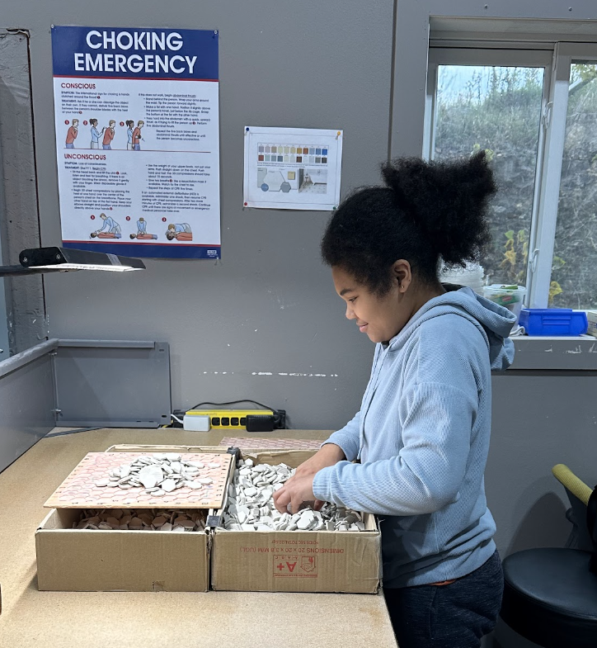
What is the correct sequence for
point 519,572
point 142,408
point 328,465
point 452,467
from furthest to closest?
1. point 142,408
2. point 519,572
3. point 328,465
4. point 452,467

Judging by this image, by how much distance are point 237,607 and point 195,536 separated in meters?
0.14

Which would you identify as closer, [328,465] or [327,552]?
[327,552]

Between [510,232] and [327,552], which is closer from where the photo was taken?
[327,552]

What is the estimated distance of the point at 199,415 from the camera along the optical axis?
1886 millimetres

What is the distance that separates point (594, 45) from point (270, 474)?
5.81ft

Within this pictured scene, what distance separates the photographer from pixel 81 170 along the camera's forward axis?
186cm

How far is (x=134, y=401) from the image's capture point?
77.3 inches

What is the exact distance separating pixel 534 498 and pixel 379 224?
141 cm

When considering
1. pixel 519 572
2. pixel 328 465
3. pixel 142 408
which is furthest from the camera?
pixel 142 408

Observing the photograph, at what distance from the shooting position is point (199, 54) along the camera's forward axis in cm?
180

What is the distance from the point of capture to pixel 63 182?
6.13ft

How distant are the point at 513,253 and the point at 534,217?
145mm

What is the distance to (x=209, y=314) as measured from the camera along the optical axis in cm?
194

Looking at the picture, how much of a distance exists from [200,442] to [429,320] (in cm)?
94

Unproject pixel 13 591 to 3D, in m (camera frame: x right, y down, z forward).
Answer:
(-0.51, 0.48, 1.04)

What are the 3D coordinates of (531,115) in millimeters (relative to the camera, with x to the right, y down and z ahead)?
(812, -723, 2031)

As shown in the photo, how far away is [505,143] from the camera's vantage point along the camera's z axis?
204 cm

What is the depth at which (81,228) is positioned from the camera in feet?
6.20

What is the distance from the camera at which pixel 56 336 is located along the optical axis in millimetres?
1944

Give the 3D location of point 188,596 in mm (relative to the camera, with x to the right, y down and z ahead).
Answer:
(-197, 487, 1045)

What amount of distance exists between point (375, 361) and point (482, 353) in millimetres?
300

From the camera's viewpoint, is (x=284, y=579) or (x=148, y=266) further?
(x=148, y=266)
